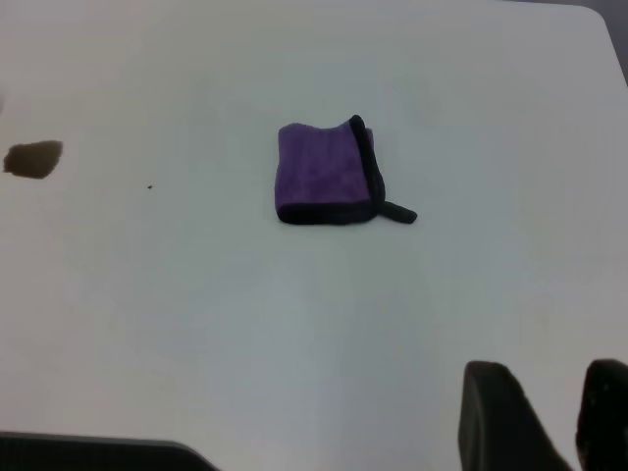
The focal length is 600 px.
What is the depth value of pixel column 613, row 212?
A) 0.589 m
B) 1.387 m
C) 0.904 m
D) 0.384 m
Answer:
A
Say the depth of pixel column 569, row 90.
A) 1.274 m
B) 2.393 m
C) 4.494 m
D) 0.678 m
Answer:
D
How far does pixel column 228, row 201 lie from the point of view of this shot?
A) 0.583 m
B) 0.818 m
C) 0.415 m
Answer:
A
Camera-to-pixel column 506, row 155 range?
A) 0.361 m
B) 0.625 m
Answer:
B
